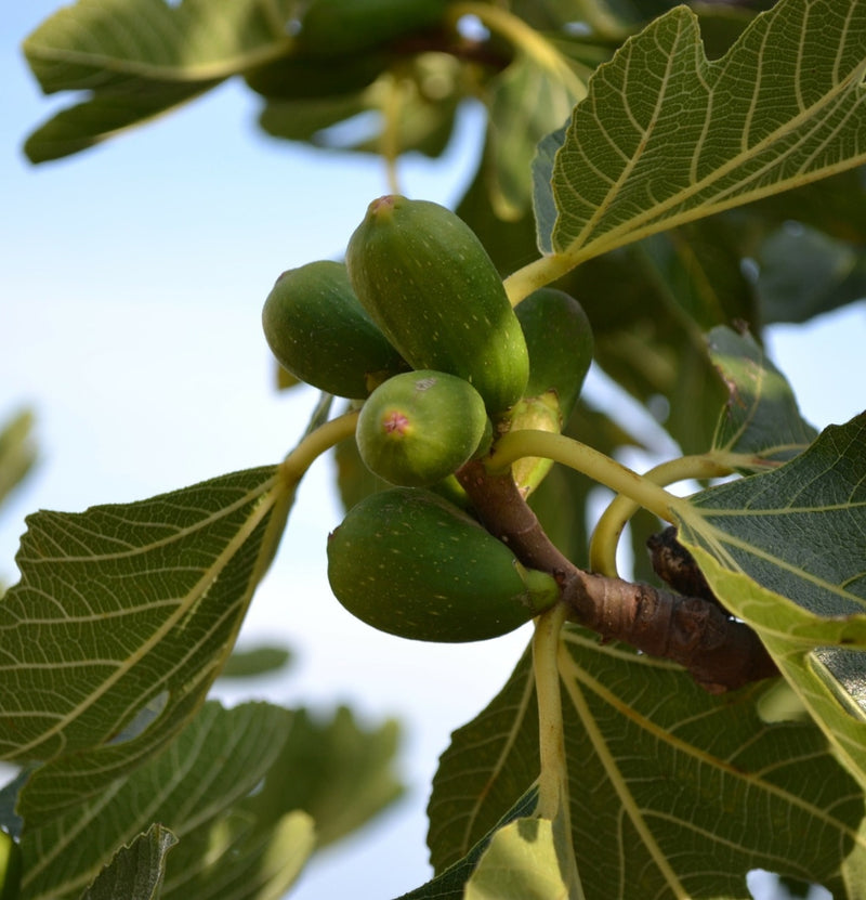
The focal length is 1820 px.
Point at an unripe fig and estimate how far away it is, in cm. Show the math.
Location: (430, 572)
Edges: (328, 539), (549, 607)
Span in pixels = sqrt((549 - 328)**2 + (607 - 539)**2) = 231 px
Real span ~ 5.0 cm
Depth = focal length * real span / span in pixels = 1820 * 5.0 / 231 = 39.4 cm
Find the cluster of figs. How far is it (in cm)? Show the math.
Location: (431, 413)
Edges: (405, 198), (454, 640)
Span in pixels = sqrt((454 - 405)**2 + (640 - 198)**2) = 445 px
Real span ~ 9.7 cm
Depth = focal length * real span / span in pixels = 1820 * 9.7 / 445 = 39.7 cm
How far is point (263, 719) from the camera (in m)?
0.571
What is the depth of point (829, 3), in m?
0.403
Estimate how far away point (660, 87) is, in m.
0.419
